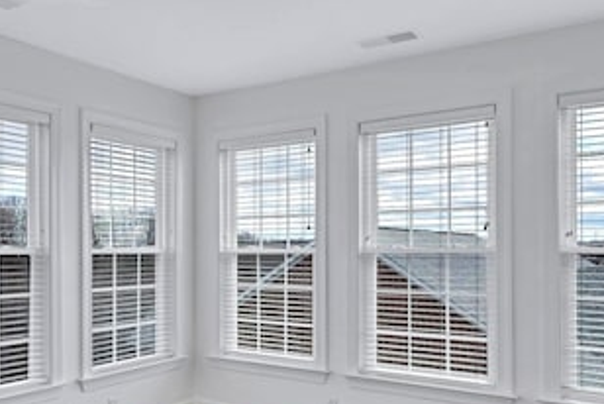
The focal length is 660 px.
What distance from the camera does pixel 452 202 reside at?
4455 millimetres

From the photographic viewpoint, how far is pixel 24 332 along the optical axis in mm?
3981

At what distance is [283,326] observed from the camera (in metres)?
5.05

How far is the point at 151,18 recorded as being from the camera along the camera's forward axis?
373 cm

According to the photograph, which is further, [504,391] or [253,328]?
[253,328]

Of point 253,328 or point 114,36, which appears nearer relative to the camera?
point 114,36

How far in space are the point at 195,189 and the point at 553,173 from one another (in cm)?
274

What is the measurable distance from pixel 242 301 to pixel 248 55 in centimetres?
195

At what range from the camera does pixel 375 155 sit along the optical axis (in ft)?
15.6

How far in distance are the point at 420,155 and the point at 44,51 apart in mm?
2568

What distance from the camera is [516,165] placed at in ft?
13.9

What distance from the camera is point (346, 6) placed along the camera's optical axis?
145 inches

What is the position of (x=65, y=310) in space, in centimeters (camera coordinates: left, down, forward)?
(159, 73, 424)

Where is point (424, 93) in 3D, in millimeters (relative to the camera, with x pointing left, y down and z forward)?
(-787, -705, 4569)

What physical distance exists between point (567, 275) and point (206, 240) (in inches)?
106

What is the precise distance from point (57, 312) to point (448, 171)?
2.72 m

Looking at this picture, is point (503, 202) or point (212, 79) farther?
point (212, 79)

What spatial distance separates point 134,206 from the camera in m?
4.95

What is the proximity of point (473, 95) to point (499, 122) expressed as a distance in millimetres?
246

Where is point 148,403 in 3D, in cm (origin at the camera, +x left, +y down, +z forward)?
(120, 156, 492)

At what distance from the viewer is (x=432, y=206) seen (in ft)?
14.8
